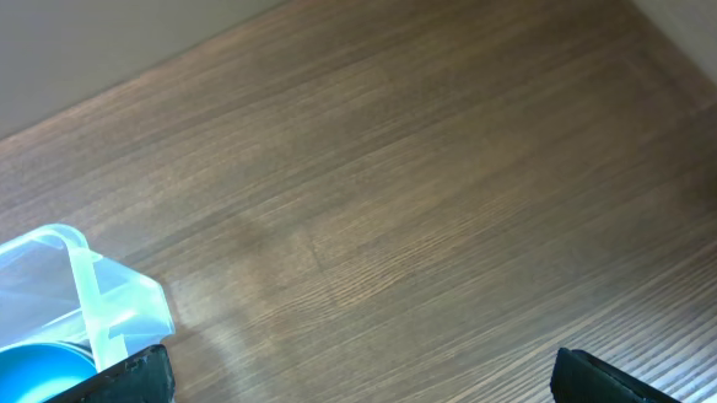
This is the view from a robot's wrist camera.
Q1. Determine the displacement, expressed in the gripper frame, that brings the fingertips to the blue bowl near (19, 381). Round it.
A1. 32 cm to the left, 21 cm down, 19 cm forward

